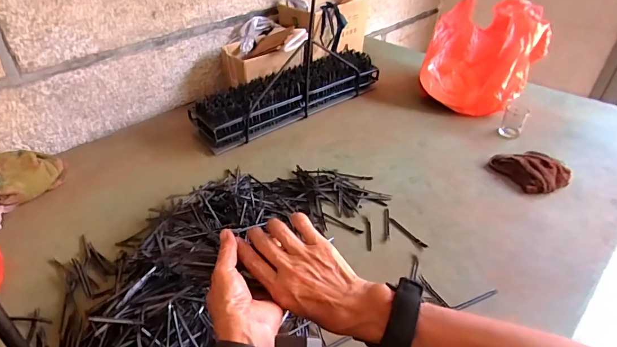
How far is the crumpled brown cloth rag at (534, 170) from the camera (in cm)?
85.0
